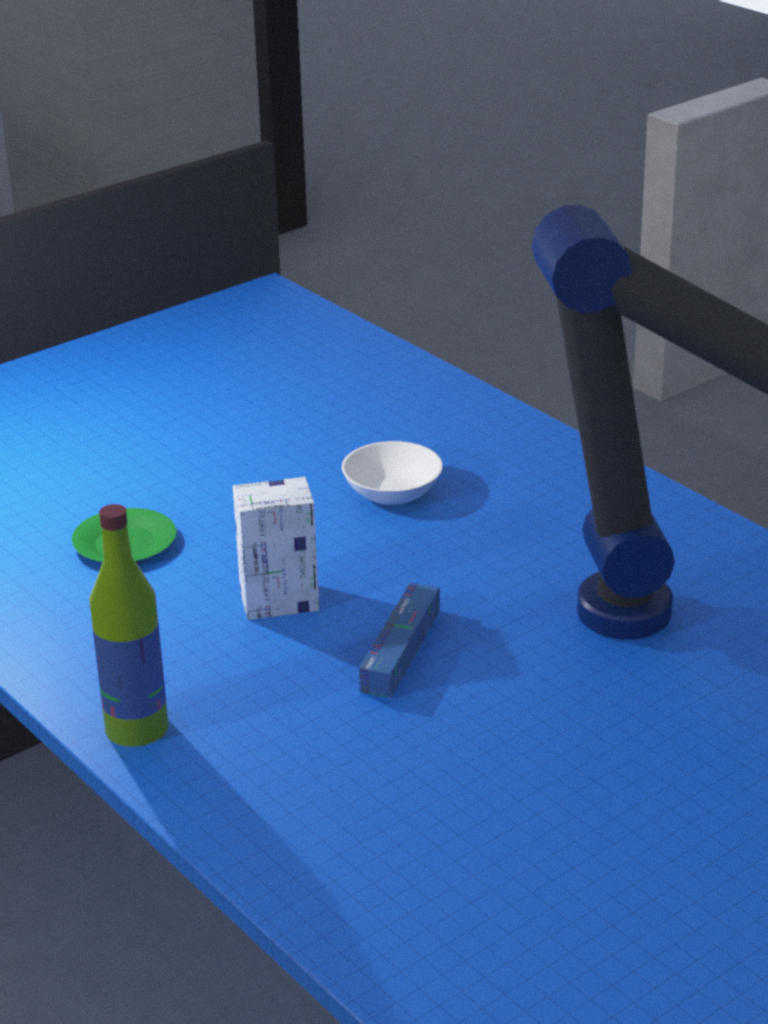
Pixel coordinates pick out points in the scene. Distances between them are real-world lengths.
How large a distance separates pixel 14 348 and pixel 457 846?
1.396 metres

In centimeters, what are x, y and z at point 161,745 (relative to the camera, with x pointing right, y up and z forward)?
(-26.2, -27.4, 221.8)

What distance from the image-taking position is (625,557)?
2.324 meters

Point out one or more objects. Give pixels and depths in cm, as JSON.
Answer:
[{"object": "box", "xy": [276, 547], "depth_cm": 239.0}, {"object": "bowl", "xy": [392, 471], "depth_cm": 274.0}]

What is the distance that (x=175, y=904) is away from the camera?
3.097m

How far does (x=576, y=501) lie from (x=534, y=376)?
204.6cm

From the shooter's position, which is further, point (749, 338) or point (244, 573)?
point (244, 573)

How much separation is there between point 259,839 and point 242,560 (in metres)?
0.446

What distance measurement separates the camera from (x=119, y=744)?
2220 millimetres

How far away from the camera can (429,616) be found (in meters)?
2.400

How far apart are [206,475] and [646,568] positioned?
0.733 metres

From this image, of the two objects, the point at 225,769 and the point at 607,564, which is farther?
the point at 607,564

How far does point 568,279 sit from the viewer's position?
6.945ft

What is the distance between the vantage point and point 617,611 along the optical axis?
93.49 inches

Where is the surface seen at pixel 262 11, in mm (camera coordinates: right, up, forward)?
(-333, 1371, 5170)

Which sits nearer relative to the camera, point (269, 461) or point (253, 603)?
point (253, 603)

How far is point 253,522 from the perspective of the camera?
236.5 centimetres

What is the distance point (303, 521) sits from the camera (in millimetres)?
2379
